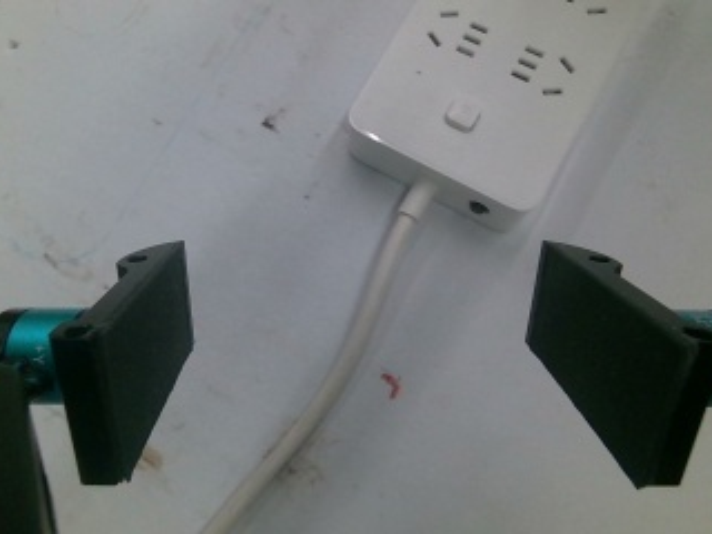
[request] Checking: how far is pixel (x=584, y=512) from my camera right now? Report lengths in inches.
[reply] About 7.8 in
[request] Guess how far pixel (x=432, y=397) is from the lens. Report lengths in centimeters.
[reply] About 20.7 cm
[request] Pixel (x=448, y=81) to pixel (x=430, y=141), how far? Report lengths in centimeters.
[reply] About 2.8 cm
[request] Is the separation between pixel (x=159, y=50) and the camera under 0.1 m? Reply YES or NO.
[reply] NO
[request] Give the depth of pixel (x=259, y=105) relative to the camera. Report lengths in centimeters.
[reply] About 23.6 cm
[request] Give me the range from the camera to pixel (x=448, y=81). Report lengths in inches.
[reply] About 8.0 in
